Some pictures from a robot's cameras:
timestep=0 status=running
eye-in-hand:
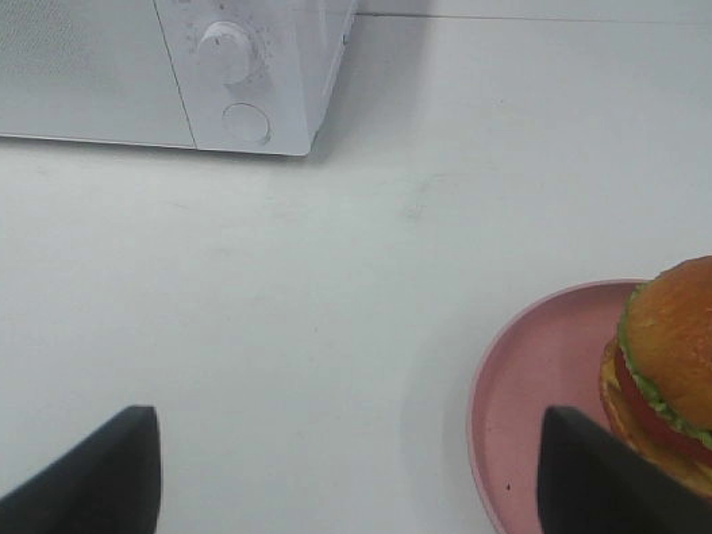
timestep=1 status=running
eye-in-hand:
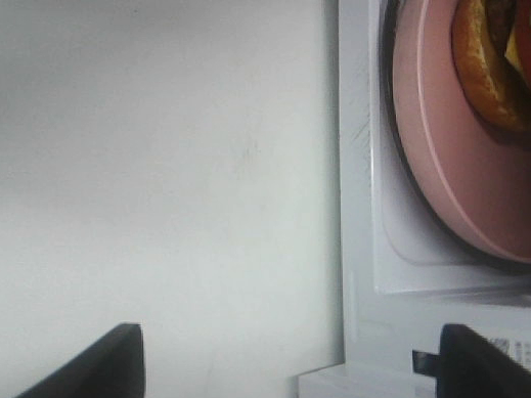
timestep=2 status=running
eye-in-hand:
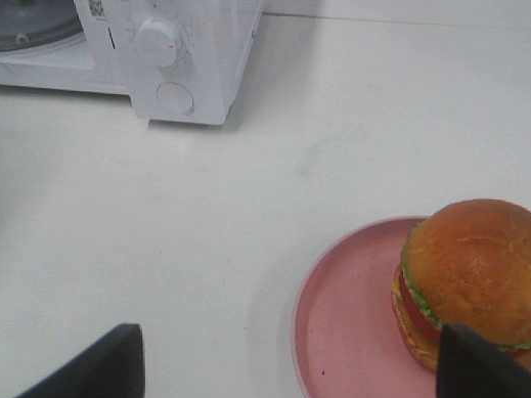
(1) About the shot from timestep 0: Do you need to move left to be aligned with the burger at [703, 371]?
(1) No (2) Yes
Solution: (1)
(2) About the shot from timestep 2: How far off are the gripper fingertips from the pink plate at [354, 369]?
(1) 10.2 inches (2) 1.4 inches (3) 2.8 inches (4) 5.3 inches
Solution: (1)
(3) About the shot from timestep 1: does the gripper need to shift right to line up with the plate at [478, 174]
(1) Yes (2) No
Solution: (1)
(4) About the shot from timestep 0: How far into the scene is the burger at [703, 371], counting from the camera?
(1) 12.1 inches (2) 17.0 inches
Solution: (1)
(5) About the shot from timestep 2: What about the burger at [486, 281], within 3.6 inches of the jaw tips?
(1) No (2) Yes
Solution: (1)
